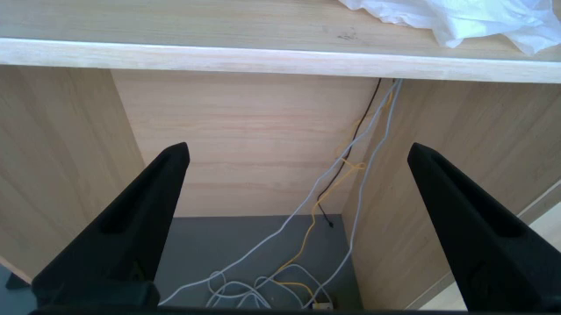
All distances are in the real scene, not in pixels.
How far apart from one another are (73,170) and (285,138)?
1.798 ft

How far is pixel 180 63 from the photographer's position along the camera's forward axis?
219 mm

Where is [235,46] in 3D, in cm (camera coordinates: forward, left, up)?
(21.6, 3.3, 8.1)

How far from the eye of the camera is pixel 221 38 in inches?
8.65

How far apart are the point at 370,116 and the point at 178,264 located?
32.23 inches

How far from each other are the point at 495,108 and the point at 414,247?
0.372 meters

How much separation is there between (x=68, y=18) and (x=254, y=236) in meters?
0.979

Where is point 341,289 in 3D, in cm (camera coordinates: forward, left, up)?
(101.4, -21.7, -47.3)

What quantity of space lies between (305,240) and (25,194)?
0.867 meters

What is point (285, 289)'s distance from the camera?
998mm

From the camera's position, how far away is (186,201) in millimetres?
1085

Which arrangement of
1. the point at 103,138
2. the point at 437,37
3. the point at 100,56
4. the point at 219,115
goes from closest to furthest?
the point at 100,56, the point at 437,37, the point at 103,138, the point at 219,115

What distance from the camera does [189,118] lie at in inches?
32.53

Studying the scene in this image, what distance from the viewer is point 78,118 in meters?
0.594

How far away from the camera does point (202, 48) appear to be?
212mm

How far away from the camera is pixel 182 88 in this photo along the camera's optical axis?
75.9cm

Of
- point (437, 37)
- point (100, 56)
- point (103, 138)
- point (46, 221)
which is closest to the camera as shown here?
point (100, 56)

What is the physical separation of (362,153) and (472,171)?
0.452m

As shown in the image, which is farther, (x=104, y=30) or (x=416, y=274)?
(x=416, y=274)

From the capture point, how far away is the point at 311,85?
0.782 m

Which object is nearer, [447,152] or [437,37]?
[437,37]

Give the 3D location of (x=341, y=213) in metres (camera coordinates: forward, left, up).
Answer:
(1.193, -0.249, -0.237)
